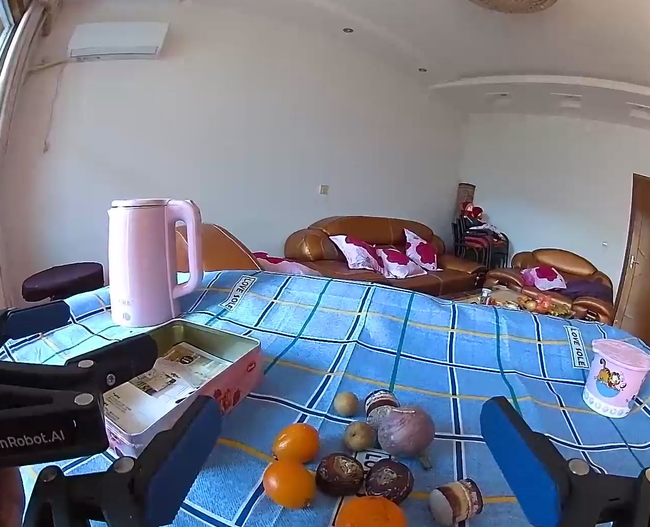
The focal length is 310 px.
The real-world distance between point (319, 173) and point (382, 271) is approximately 1.15 meters.
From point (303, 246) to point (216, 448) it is 2.45 meters.
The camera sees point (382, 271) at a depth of 2.53 meters.
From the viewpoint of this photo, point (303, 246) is 2.65 meters away.
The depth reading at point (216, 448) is 0.22 meters.
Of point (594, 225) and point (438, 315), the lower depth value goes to point (438, 315).
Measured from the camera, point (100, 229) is 1.85 meters away.
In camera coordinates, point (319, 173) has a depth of 2.94 meters.
